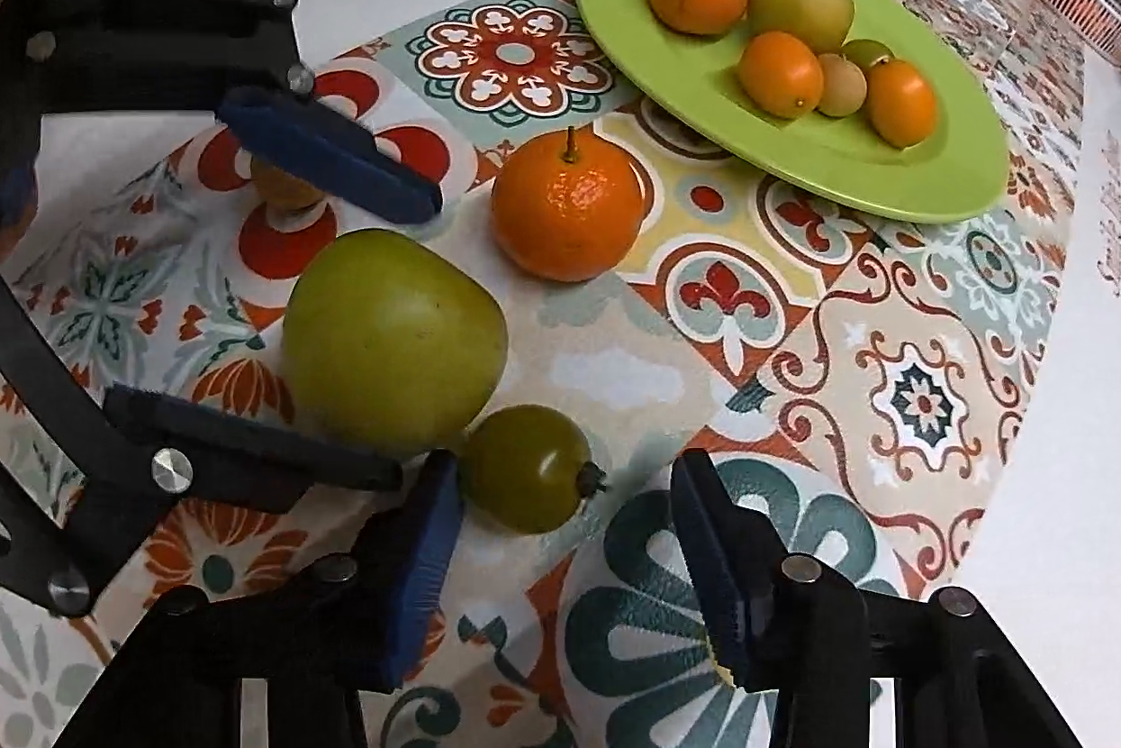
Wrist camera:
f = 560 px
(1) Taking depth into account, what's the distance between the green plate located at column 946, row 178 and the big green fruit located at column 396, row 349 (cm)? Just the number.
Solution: 21.0
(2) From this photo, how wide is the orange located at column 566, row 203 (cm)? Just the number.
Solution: 3.9
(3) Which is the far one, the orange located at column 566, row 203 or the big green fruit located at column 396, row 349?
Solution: orange
